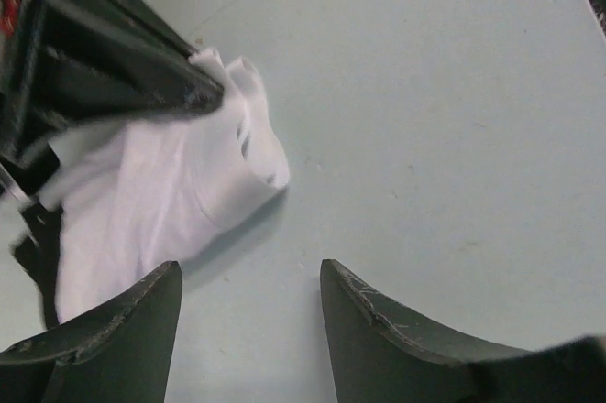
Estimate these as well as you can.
What is the fingertip distance to the white fabric @ 171,185, in mm? 65
